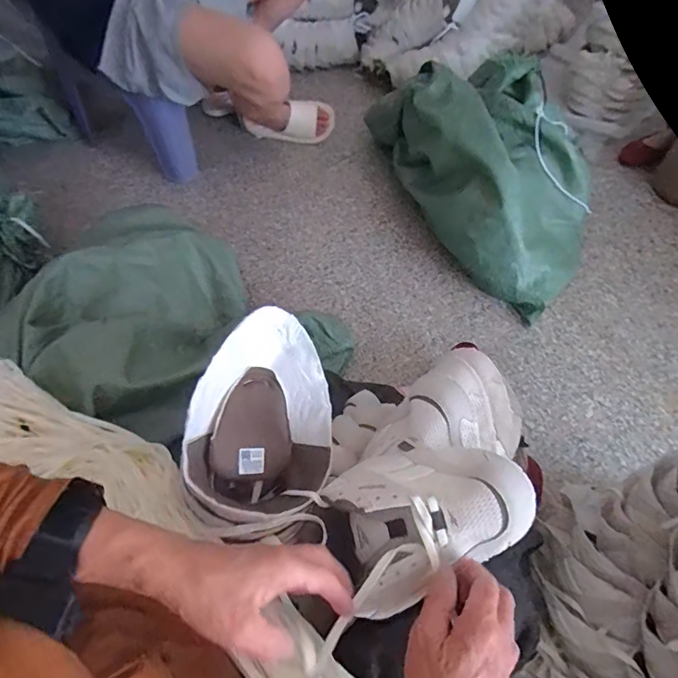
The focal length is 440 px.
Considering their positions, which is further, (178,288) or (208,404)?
(178,288)

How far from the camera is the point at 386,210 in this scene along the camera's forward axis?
1.215 m

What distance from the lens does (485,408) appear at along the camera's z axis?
478 mm

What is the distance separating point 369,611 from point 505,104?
1.078 metres

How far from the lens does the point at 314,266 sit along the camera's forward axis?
3.710 ft

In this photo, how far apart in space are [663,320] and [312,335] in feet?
2.751

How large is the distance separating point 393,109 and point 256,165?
1.352 feet

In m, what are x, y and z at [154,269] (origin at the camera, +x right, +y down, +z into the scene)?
(-0.349, -0.132, 0.843)

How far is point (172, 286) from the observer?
2.807ft

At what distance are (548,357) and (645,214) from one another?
57.1cm

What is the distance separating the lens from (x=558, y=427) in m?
0.933

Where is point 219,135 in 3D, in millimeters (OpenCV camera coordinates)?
(-370, -631, 1377)

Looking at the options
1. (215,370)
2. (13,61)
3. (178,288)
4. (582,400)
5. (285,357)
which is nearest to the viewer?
(215,370)

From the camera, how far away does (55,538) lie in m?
0.290

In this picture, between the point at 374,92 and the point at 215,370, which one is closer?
the point at 215,370

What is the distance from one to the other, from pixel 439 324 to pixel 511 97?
556mm

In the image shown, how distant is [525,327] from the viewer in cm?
105.2

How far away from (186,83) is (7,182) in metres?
0.439

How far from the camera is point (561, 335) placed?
1040mm

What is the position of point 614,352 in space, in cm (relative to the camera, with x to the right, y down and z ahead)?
(62.9, 3.2, 101.6)

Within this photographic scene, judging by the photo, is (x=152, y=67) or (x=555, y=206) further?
(x=555, y=206)

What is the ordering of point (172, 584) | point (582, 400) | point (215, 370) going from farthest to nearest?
point (582, 400) → point (215, 370) → point (172, 584)

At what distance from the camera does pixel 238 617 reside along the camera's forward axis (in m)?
0.291
